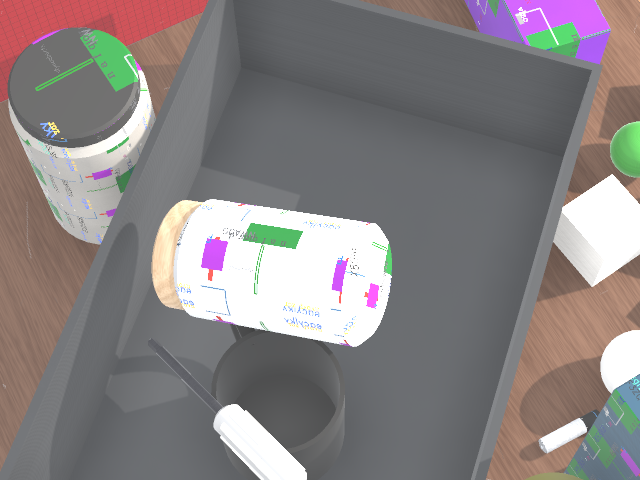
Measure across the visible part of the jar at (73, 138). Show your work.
Physical span ≈ 8.5 cm
Opposite edges: (29, 158), (151, 103)
Span in the image = √((151 - 29)² + (158 - 103)²) = 134 px
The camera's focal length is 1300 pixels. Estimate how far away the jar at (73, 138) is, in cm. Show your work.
Depth = focal length × physical span / span in the image = 1300 × 8.5 / 134 = 82.5 cm
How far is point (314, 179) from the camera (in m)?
0.938
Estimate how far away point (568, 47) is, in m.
0.906
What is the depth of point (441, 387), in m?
0.871
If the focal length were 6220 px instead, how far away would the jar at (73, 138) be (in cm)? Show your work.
Depth = focal length × physical span / span in the image = 6220 × 8.5 / 134 = 394.6 cm
